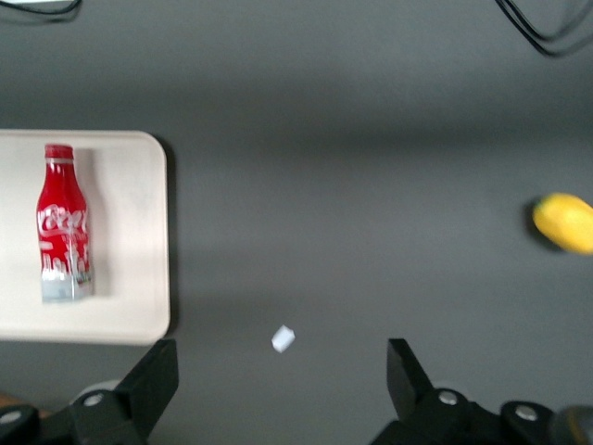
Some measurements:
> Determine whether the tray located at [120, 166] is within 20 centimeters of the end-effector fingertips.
nope
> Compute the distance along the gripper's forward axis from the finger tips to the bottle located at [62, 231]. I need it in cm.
I'd say 26.1 centimeters.
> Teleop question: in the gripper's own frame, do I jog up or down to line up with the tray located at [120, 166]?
Shift up.
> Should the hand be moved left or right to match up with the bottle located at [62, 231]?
Left, judging by the image.
